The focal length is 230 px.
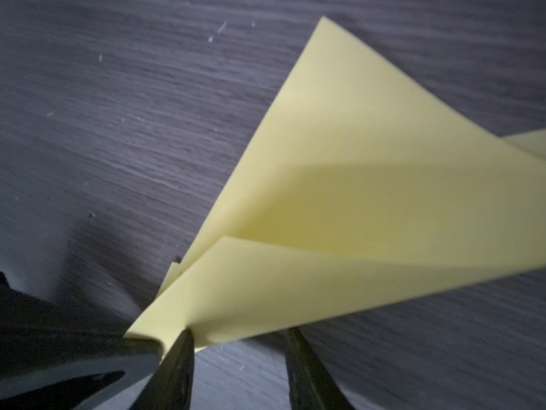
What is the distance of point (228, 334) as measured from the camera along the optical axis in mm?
100

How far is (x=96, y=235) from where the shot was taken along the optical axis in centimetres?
10.8

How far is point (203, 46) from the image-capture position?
0.281 feet

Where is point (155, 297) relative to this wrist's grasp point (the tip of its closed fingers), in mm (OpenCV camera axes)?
(-44, -8, 14)

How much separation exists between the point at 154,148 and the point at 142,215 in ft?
0.100

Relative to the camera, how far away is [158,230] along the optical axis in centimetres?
10.1

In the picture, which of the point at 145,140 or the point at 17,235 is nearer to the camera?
the point at 145,140

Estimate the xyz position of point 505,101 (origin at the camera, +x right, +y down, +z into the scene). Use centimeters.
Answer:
(6.4, -2.7, 7.4)

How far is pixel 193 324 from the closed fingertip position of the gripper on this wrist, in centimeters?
2.4

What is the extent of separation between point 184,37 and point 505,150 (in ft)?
0.366

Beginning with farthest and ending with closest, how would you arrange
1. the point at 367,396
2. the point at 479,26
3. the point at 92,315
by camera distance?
the point at 92,315
the point at 367,396
the point at 479,26

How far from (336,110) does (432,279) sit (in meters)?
0.061

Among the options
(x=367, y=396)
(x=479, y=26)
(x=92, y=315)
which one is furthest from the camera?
(x=92, y=315)

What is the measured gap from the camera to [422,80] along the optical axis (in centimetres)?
7.7

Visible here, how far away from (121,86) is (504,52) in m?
0.132

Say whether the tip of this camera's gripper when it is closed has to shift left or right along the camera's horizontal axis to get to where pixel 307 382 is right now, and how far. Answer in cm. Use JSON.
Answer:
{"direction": "right", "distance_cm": 2.4}

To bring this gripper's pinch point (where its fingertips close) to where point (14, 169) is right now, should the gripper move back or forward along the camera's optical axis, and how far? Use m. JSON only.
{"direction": "forward", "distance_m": 0.020}

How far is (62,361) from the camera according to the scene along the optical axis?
0.083 m

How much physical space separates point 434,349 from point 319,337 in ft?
0.124

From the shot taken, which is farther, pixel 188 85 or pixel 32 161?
pixel 32 161

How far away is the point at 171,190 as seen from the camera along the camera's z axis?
3.81 inches

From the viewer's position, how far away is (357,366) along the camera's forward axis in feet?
0.306

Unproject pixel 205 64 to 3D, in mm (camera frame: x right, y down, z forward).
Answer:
(-26, -51, 86)

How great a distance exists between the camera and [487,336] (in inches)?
3.31

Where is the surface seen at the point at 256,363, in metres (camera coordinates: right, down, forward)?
(-0.008, 0.066, 0.101)

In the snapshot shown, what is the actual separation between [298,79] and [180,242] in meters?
0.078
